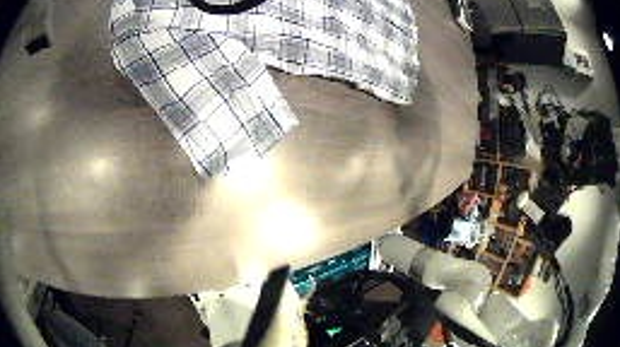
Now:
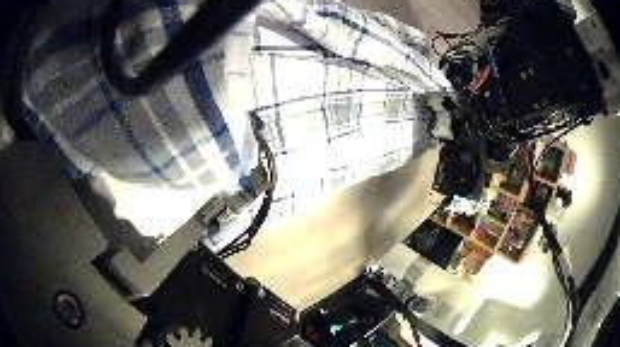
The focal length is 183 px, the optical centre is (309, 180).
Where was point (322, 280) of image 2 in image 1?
[333, 226]
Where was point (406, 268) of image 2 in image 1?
[413, 256]
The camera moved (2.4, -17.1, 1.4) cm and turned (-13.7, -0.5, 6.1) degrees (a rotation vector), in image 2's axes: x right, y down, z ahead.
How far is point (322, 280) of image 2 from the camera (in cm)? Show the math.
In image 1: (333, 226)
Lens distortion: too large to triangulate
Estimated depth ≈ 28.7 cm
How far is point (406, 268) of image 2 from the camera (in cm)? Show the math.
In image 1: (413, 256)
Lens distortion: too large to triangulate
Estimated depth ≈ 42.0 cm
